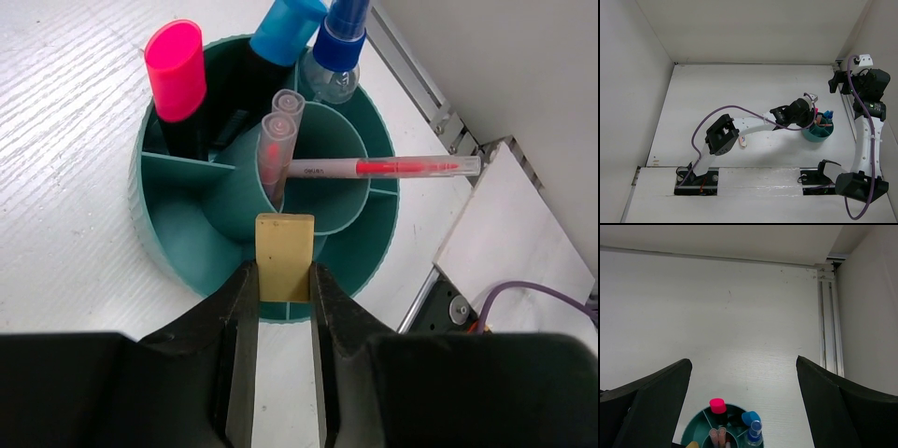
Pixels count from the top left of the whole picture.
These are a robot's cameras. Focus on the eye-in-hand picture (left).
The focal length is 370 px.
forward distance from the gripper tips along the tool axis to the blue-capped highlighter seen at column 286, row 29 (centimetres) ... 9.7
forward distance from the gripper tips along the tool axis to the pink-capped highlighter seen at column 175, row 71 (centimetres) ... 4.5
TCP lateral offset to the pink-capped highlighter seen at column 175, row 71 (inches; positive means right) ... -1.5
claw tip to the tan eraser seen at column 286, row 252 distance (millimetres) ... 12
